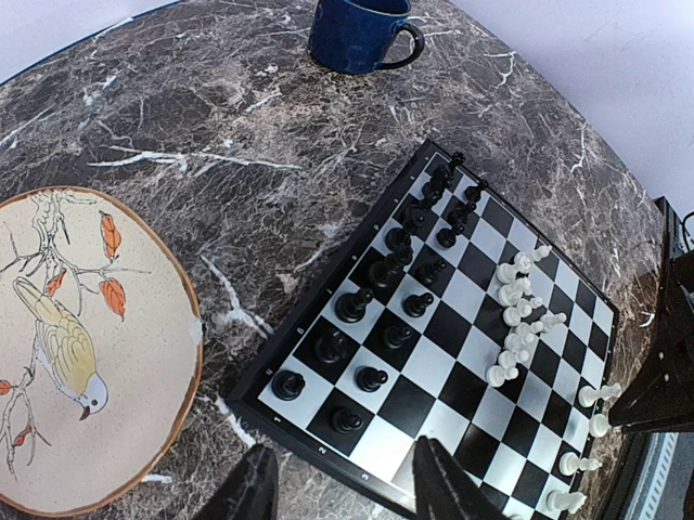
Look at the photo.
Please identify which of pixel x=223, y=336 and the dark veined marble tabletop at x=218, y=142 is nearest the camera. Pixel x=223, y=336 is closer.
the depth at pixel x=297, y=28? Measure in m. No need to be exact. 0.37m, roughly.
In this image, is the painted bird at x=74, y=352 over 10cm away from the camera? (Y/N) Y.
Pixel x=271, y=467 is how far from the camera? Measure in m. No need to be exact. The depth is 0.08m.
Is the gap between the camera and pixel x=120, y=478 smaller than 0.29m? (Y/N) Y.
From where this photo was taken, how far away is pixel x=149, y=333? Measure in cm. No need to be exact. Its depth is about 20cm.
